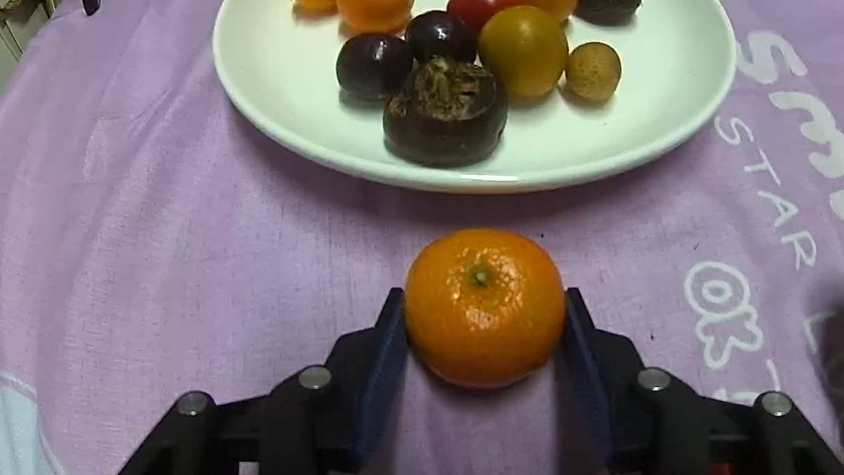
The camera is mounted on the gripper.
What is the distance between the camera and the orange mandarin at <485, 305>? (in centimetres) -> 10.1 centimetres
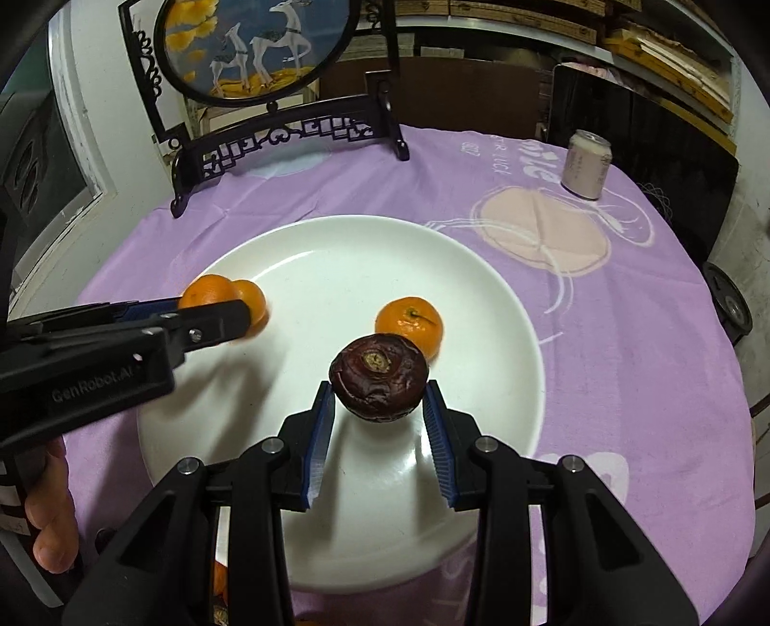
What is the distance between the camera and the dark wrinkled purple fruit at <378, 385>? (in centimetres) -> 11.1 centimetres
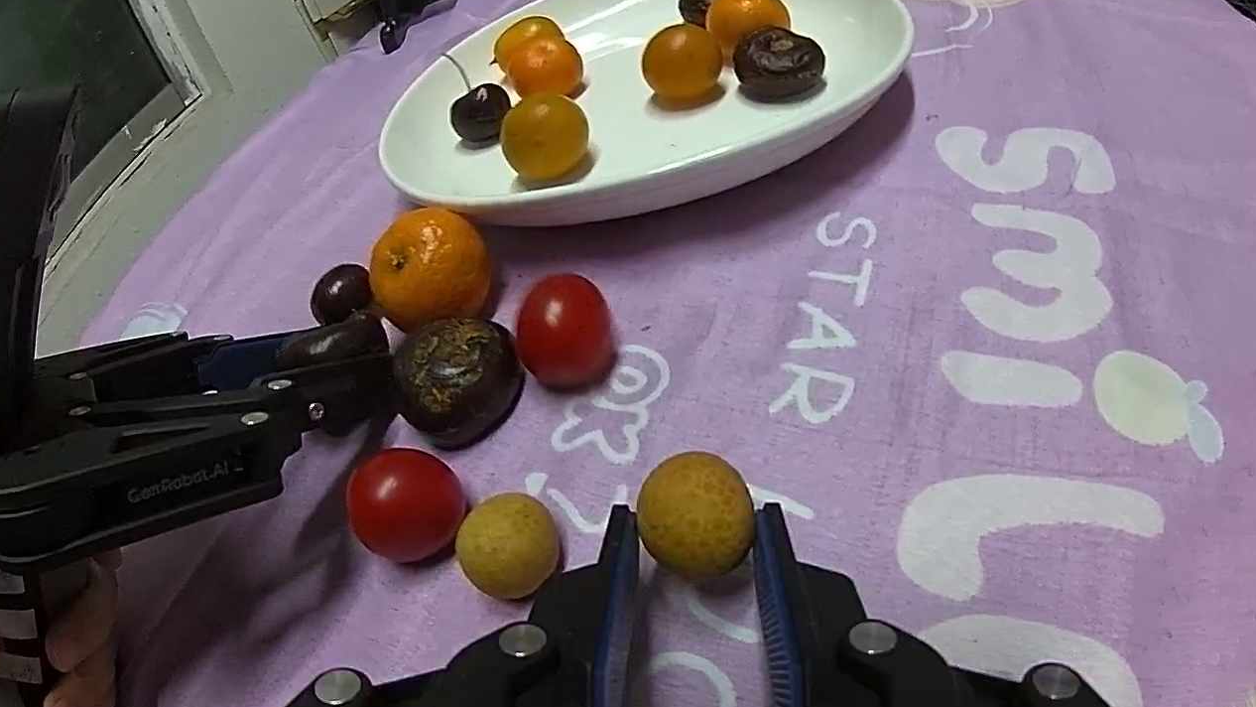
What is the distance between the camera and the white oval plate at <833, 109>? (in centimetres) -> 18.4 centimetres
